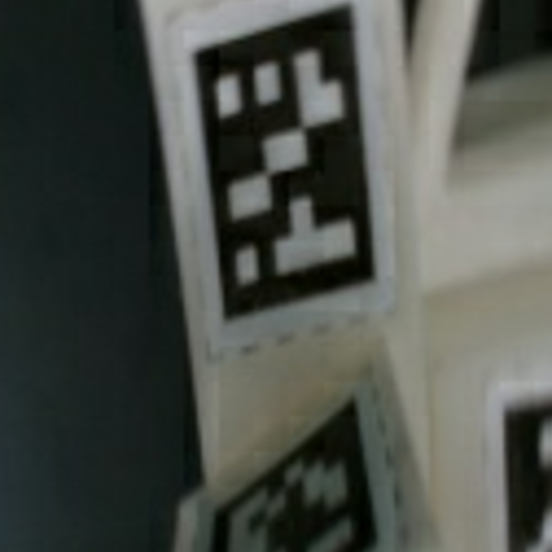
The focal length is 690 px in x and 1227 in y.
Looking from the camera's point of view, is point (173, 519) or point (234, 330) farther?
point (173, 519)

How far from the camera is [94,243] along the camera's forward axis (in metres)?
0.19

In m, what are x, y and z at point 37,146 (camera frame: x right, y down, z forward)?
(-0.063, -0.019, 0.185)

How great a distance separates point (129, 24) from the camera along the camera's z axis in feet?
0.59

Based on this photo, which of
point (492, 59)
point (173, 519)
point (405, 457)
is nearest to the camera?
point (405, 457)

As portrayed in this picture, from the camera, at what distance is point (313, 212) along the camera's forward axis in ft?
0.29

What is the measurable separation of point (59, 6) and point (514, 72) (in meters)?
0.12

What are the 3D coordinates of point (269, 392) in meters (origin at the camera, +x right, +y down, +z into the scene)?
(-0.001, 0.009, 0.093)

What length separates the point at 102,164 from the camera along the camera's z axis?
186 millimetres

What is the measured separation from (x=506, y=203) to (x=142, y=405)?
125mm

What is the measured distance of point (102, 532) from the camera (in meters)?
0.20

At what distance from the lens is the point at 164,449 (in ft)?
0.66

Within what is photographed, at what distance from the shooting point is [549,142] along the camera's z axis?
101mm

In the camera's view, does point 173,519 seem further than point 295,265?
Yes

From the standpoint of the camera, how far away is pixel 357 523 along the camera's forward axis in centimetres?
7.3

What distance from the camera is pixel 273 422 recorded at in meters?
0.09

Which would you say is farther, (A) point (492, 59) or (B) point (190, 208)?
(A) point (492, 59)

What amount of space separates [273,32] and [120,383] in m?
0.12

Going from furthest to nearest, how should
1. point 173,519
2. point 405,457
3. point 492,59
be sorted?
point 173,519, point 492,59, point 405,457

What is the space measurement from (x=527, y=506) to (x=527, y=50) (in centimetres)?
10.2

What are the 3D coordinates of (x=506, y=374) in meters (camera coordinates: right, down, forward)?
(0.031, 0.008, 0.093)

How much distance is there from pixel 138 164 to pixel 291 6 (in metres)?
0.11
